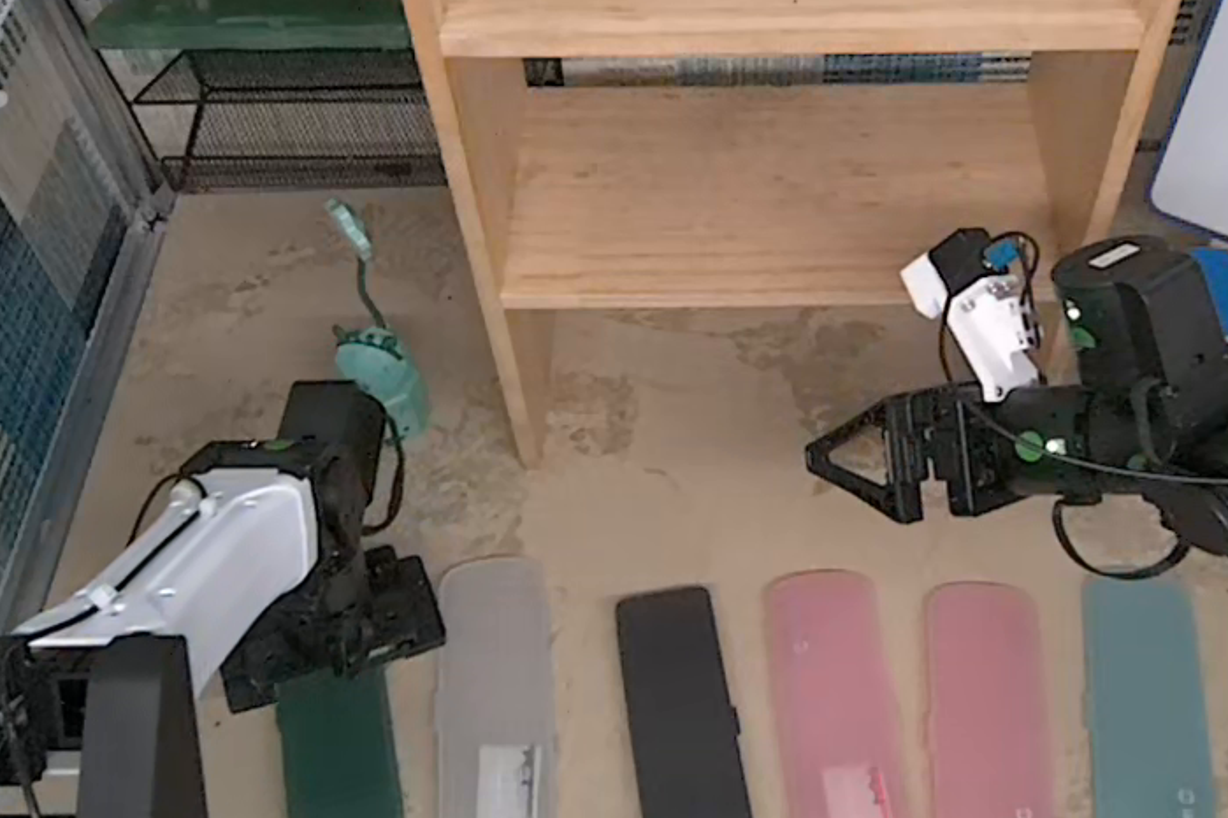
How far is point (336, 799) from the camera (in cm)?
85.8
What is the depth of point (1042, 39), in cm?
70.5
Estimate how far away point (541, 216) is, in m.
0.914
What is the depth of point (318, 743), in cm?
87.3
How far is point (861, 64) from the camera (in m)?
1.195
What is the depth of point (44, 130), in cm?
112.8
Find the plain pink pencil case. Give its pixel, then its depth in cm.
(988, 706), 91.0 cm
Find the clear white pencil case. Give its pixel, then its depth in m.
(496, 727), 0.894 m
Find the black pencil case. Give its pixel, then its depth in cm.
(693, 773), 86.4 cm
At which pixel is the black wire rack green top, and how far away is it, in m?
(232, 67), 1.165 m
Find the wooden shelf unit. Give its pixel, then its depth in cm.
(666, 64), 119.1 cm
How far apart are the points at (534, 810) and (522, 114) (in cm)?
47.8
